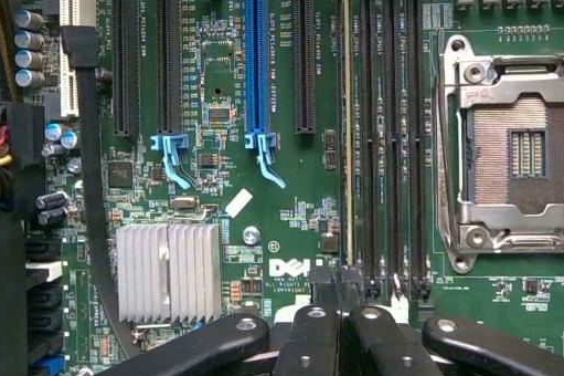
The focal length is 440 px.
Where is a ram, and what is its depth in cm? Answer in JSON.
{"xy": [347, 113], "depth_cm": 18.8}
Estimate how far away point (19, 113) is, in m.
0.187
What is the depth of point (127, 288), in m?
0.192
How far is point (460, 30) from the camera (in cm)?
18.8
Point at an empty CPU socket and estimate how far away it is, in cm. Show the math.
Position in the image: (528, 152)
Edges: (530, 55), (530, 252)
Apparent span = 252 - 55 = 197 px
Physical span ≈ 8.2 cm
Depth = focal length × physical span / apparent span = 440 × 8.2 / 197 = 18.3 cm
